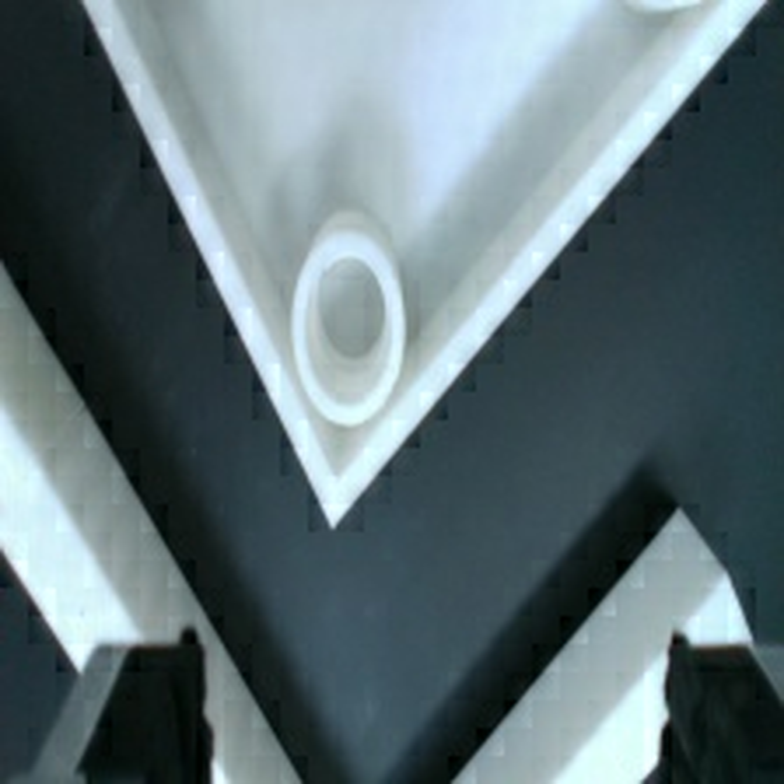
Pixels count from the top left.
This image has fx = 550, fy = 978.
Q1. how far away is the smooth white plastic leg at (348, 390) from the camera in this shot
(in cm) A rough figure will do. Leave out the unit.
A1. 17

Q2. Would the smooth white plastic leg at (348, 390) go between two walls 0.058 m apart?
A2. yes

